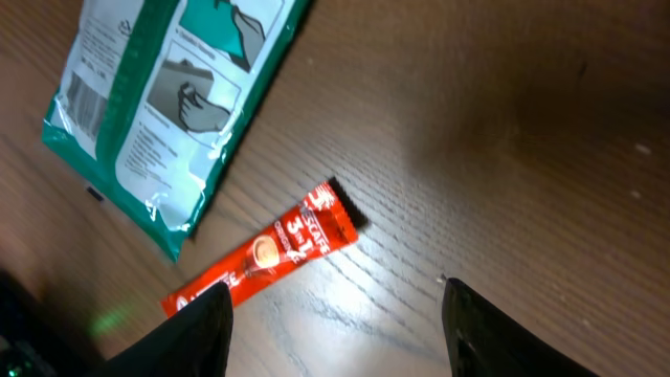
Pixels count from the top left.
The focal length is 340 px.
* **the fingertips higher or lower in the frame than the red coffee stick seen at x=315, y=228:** lower
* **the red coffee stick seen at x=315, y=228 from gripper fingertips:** 8.1cm
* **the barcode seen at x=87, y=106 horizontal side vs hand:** left
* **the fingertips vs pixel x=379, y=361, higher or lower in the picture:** higher
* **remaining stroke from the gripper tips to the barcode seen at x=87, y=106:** 14.0cm
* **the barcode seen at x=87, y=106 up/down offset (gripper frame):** 2.9cm up
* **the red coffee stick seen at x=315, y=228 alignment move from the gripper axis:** 0.9cm to the left, 2.1cm down
